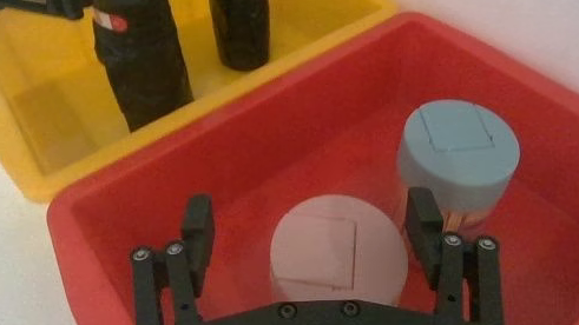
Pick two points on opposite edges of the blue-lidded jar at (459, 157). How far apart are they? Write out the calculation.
Actual span ≈ 4.6 cm
Edge pixels: (403, 129), (509, 182)
Apparent span = √((509 - 403)² + (182 - 129)²) = 119 px
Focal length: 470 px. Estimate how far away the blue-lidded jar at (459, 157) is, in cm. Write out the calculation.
Distance from the camera = focal length × actual span / apparent span = 470 × 4.6 / 119 = 18.2 cm
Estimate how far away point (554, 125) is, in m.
0.234
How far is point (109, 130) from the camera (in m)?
0.307
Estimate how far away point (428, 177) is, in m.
0.186
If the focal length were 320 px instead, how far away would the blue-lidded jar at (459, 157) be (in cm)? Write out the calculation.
Distance from the camera = focal length × actual span / apparent span = 320 × 4.6 / 119 = 12.4 cm
